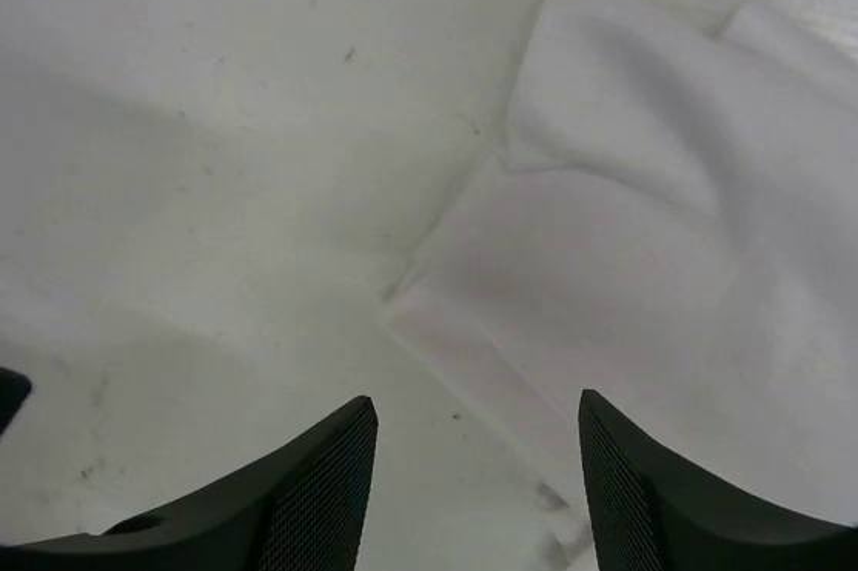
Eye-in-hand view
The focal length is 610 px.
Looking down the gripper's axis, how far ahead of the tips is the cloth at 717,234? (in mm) Roughly 64 millimeters
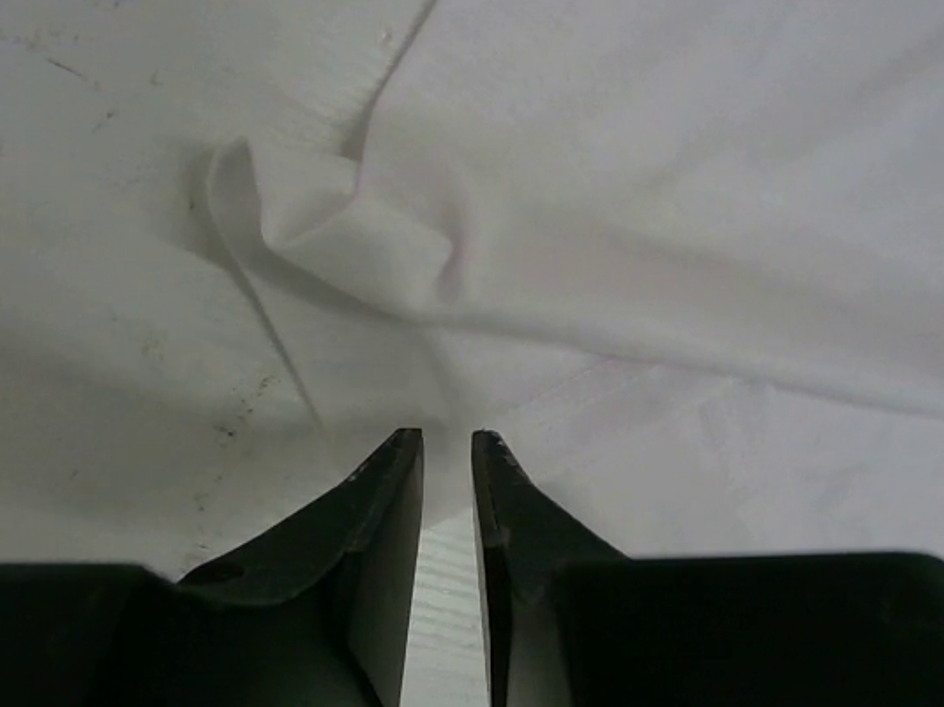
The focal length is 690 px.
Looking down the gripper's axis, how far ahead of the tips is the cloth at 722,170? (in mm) Roughly 75 millimeters
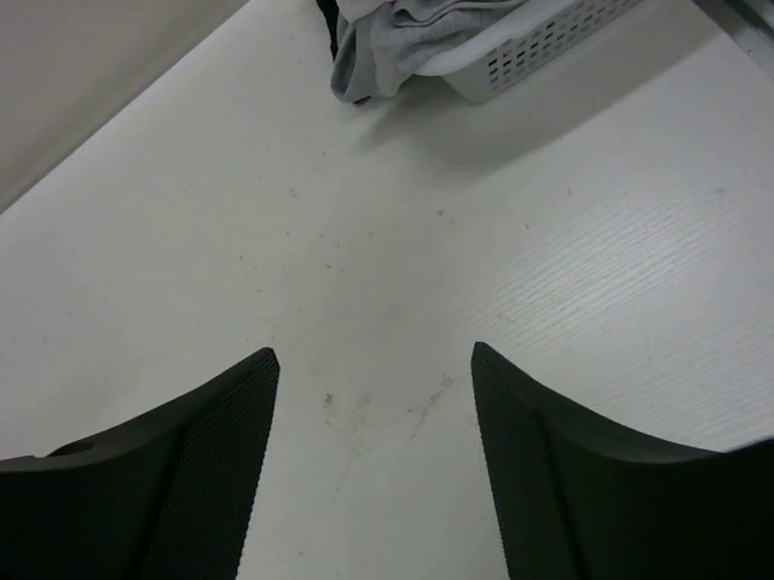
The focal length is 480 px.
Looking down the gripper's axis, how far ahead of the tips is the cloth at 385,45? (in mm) Roughly 218 millimeters
